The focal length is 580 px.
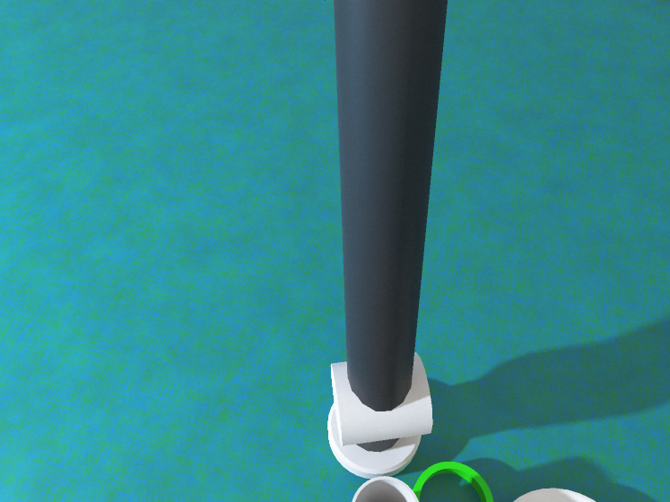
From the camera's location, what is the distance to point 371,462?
0.676m

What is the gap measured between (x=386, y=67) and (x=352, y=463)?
1.608 ft

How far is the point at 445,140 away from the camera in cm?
100.6

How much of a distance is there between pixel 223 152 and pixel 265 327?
342 mm

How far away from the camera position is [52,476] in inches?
27.62

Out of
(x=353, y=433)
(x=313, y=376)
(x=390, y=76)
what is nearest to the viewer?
(x=390, y=76)

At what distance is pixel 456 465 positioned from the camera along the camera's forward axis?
68.5 cm

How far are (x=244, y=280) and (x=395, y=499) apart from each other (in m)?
0.374

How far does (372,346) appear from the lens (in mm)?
513

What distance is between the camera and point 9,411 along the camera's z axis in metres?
0.745

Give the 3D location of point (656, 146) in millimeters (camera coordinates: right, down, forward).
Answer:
(547, -178, 995)

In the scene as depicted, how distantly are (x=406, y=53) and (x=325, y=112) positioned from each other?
2.400ft

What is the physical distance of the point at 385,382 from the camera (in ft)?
1.800

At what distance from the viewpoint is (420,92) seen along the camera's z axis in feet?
1.147

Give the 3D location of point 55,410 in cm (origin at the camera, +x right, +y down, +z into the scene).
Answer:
(-36.0, 20.5, 74.6)

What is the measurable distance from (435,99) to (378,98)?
0.135ft

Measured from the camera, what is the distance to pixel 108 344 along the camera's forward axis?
797 mm

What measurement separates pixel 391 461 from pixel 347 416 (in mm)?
135

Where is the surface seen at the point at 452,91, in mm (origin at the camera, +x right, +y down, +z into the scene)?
(216, -293, 1073)

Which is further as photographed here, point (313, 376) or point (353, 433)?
point (313, 376)

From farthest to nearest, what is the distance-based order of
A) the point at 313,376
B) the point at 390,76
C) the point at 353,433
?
the point at 313,376
the point at 353,433
the point at 390,76

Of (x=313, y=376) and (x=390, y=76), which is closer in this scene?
(x=390, y=76)
